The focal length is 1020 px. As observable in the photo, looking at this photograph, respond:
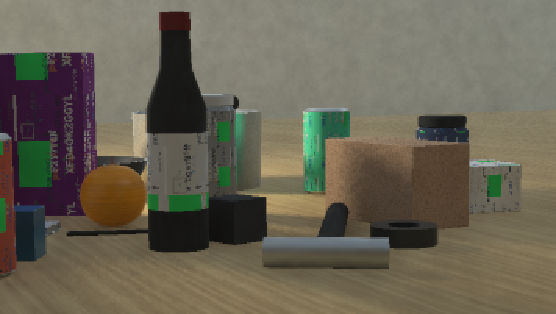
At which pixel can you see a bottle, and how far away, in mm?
(177, 146), 971 mm

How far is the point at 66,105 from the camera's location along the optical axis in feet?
4.05

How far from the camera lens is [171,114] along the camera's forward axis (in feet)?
3.18

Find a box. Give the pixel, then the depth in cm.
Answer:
[399,180], 111.3 cm

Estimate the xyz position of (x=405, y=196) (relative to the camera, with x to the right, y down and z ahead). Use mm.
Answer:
(138, 42, 1105)

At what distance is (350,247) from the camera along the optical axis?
881mm

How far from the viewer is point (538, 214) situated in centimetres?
122.4

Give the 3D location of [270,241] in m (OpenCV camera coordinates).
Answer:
(-0.006, 0.074, 0.891)

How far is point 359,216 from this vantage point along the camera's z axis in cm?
118.1

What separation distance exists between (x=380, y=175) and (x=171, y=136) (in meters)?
0.28

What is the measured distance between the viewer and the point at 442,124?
4.405 feet

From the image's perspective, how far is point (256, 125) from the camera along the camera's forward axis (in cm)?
153.6

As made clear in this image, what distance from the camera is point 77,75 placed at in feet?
4.04
